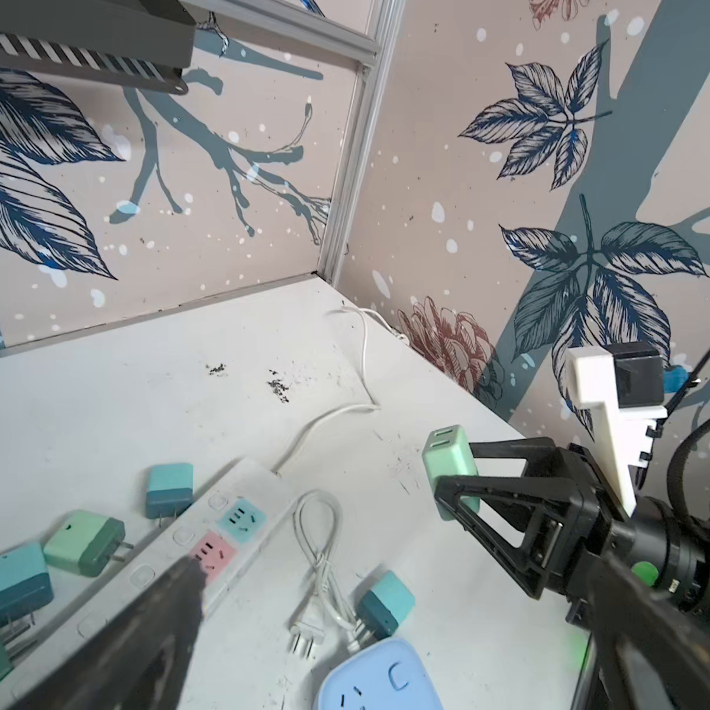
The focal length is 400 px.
### Determine whether the mint plug @ (x=445, y=457) is within 270 mm of the end-effector fingertips. (Y/N)
Y.

